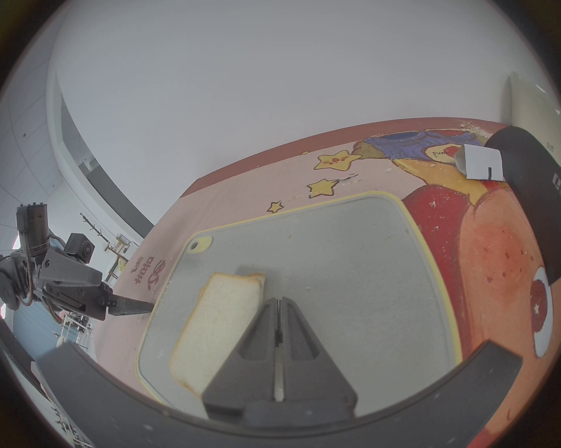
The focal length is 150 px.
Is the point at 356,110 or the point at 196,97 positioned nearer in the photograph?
the point at 356,110

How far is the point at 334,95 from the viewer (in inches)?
9.76

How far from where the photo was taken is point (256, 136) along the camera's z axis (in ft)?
1.29

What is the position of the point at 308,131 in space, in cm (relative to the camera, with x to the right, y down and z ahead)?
(7.3, -23.5, 33.9)

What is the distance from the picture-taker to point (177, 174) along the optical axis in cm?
65.3

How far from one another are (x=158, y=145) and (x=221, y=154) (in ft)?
1.18

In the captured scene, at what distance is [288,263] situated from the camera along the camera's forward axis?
4.76 inches

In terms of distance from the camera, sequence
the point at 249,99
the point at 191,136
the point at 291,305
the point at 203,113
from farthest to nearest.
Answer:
the point at 191,136
the point at 203,113
the point at 249,99
the point at 291,305

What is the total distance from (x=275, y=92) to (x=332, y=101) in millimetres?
132

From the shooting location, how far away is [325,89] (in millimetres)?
244

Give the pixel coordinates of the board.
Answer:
(350, 280)

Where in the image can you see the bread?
(219, 320)

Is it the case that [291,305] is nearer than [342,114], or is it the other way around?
[291,305]

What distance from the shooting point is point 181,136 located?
1.494 feet

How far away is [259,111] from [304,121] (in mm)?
118

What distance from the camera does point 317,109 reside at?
286 mm

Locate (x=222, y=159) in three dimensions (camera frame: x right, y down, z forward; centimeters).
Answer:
(-20.6, -23.6, 50.0)

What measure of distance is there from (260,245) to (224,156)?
462mm

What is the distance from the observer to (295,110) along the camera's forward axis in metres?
0.30
